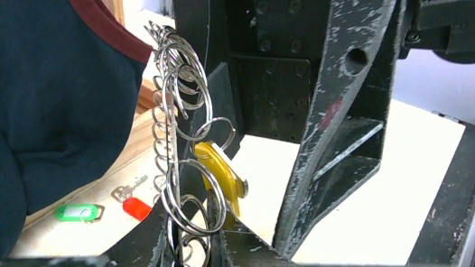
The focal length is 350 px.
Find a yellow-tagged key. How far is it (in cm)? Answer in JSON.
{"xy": [210, 155], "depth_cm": 13.8}
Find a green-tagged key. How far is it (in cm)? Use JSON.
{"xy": [70, 212], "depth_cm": 40.7}
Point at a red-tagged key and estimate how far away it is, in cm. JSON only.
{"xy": [135, 206], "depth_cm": 41.7}
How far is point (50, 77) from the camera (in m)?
0.307
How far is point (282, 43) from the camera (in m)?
0.163
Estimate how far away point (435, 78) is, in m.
0.595
